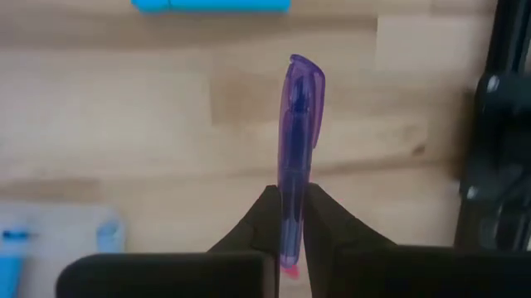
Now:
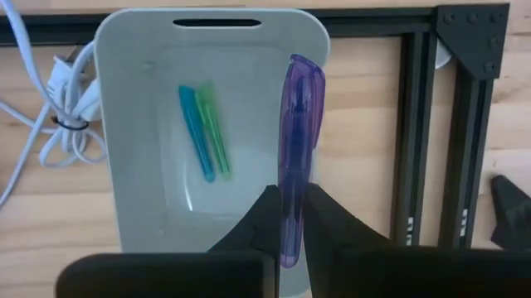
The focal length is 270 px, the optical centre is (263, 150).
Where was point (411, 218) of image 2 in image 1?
out of view
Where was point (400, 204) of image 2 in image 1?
out of view
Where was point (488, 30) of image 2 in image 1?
out of view
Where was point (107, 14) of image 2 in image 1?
out of view
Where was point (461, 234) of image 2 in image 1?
out of view
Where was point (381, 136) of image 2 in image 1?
out of view
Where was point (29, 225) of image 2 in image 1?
out of view
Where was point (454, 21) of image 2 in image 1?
out of view
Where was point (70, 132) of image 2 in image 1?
out of view
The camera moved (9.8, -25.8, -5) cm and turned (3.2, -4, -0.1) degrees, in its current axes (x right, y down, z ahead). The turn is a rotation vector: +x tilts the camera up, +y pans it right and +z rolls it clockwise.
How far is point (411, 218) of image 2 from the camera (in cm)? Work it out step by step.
In image 1: out of view, so can't triangulate
Depth: about 26.5 cm
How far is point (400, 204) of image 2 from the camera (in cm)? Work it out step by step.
In image 1: out of view, so can't triangulate
Depth: about 26.5 cm
